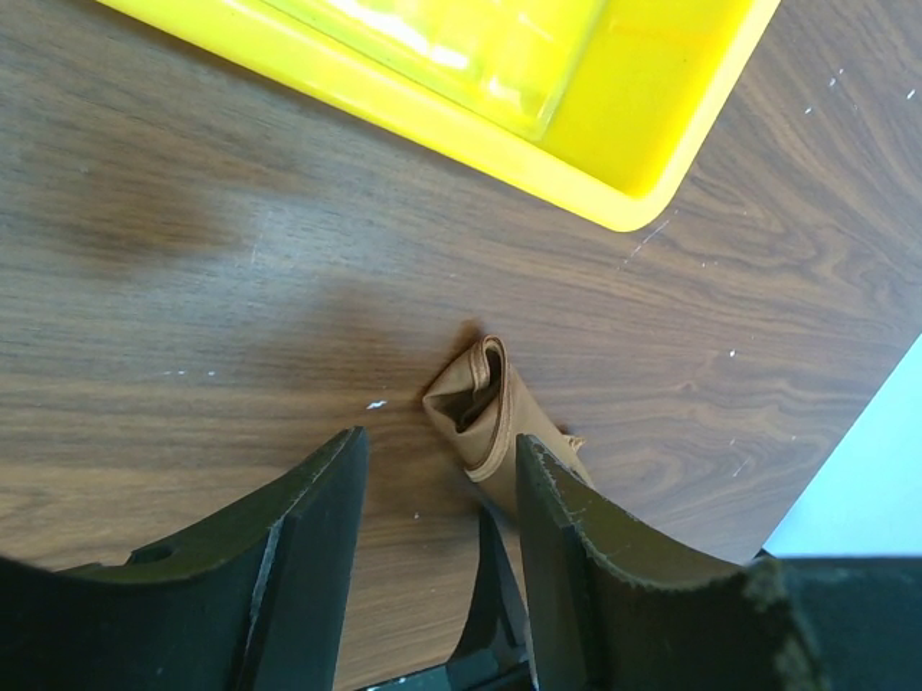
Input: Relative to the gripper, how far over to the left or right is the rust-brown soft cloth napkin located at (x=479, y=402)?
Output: Right by 1.3 centimeters
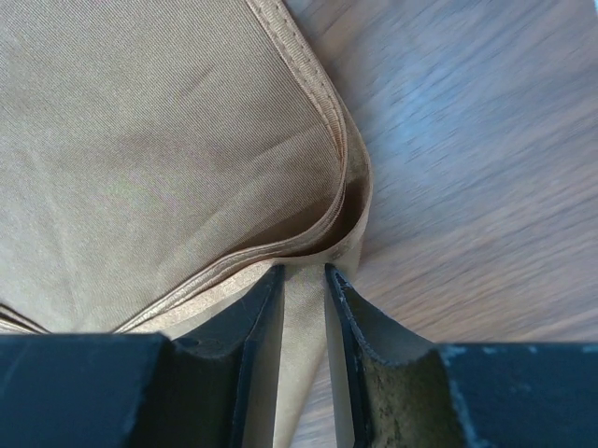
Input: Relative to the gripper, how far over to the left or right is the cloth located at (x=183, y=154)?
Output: Left by 4.1 centimeters
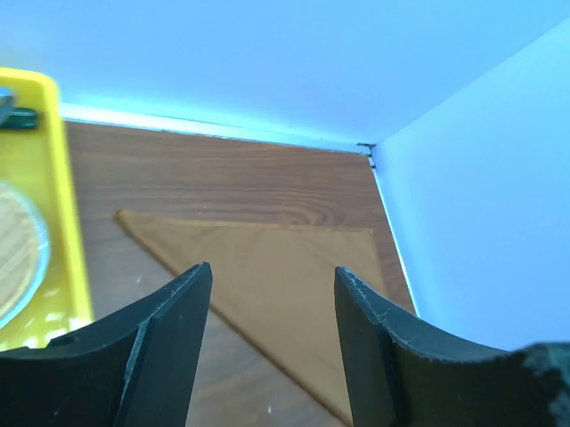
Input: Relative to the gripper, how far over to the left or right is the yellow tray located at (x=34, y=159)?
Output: Left by 29.0 centimeters
